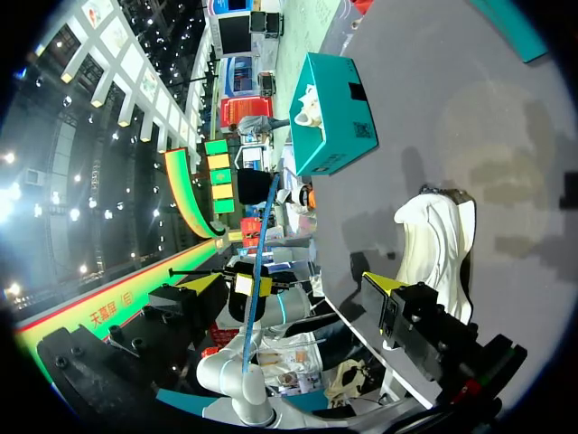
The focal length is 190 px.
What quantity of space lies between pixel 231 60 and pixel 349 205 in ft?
30.280

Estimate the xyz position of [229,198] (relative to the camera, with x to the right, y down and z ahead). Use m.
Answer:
(-2.660, -0.443, 8.001)

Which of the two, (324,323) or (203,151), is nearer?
(324,323)

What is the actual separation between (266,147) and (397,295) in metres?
8.508

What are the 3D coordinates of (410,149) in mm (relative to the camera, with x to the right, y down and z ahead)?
(235, -116, 312)

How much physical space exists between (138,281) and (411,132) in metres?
7.168

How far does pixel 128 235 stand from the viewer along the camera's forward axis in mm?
4630

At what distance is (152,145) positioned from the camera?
5.800 metres

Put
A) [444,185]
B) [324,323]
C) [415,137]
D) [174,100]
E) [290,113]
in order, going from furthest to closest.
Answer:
1. [174,100]
2. [324,323]
3. [290,113]
4. [415,137]
5. [444,185]

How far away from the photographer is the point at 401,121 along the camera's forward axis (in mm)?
319

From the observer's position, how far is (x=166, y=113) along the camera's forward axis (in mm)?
6114

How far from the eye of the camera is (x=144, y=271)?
4.855 meters

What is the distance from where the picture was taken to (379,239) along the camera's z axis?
0.460m

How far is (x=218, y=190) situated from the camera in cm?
792.5

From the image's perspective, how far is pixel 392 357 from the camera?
0.358 m

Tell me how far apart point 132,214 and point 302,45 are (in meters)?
6.996

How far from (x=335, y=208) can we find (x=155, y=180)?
7.852 metres

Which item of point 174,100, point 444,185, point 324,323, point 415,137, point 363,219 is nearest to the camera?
point 444,185

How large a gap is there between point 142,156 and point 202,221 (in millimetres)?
3779

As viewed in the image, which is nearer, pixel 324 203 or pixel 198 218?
pixel 324 203

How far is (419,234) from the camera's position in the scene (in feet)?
0.756

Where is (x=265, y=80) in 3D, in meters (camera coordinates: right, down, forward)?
(-1.037, -5.061, 6.334)
